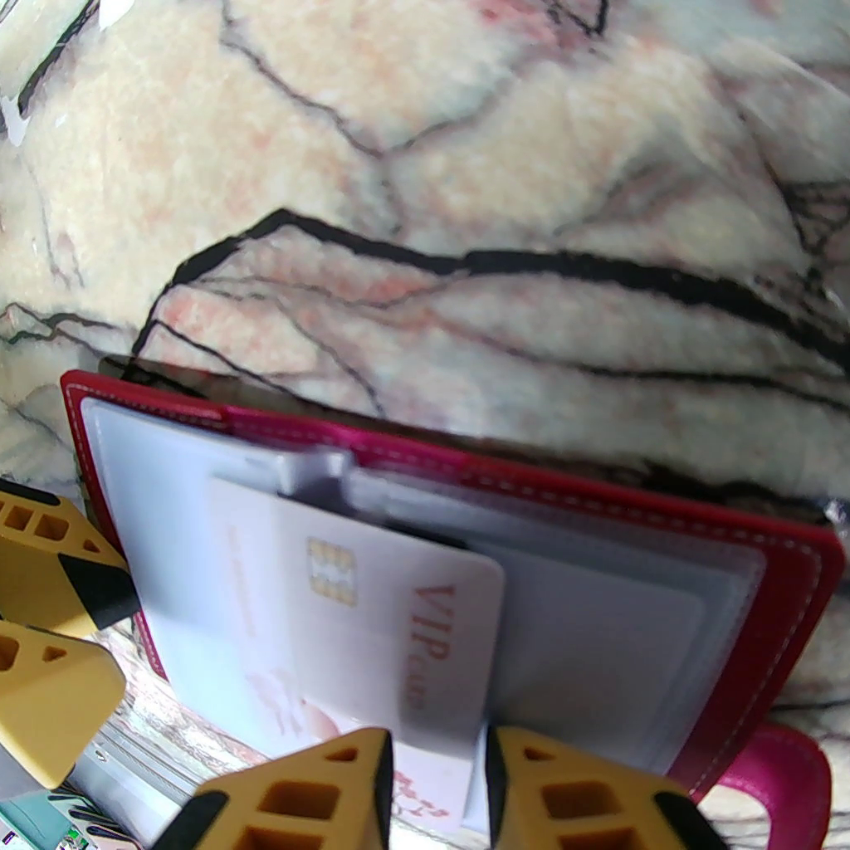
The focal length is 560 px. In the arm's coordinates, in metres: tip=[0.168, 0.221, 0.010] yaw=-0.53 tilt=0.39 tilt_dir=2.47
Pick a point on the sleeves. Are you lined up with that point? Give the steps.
Sleeves: pixel (176, 554)
Going straight down, the gripper lands at: (457, 706)
Error right in the picture ~ -0.064 m
Error up in the picture ~ 0.015 m
Picture right, in the arm's axes = (cos(yaw), sin(yaw)) = (cos(-0.53), sin(-0.53)) = (0.863, -0.506)
Picture up, in the arm's axes = (-sin(yaw), cos(yaw)) = (0.506, 0.863)
Move = error right * picture right + error up * picture up = -0.064 * (0.863, -0.506) + 0.015 * (0.506, 0.863) = (-0.048, 0.045) m
New position = tip + move = (0.168, 0.221) + (-0.048, 0.045) = (0.120, 0.266) m
Length of the move = sqrt((-0.048)**2 + 0.045**2) = 0.066 m
Lined up (within 0.02 m)? 0.066 >= 0.02, so no
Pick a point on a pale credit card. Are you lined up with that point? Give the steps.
Pale credit card: pixel (430, 614)
Going straight down, the gripper lands at: (457, 706)
Error right in the picture ~ -0.004 m
Error up in the picture ~ 0.023 m
Picture right, in the arm's axes = (cos(yaw), sin(yaw)) = (cos(-0.53), sin(-0.53)) = (0.863, -0.506)
Picture up, in the arm's axes = (-sin(yaw), cos(yaw)) = (0.506, 0.863)
Move = error right * picture right + error up * picture up = -0.004 * (0.863, -0.506) + 0.023 * (0.506, 0.863) = (0.008, 0.022) m
New position = tip + move = (0.168, 0.221) + (0.008, 0.022) = (0.176, 0.243) m
Length of the move = sqrt(0.008**2 + 0.022**2) = 0.023 m
Lined up (within 0.02 m)? 0.023 >= 0.02, so no
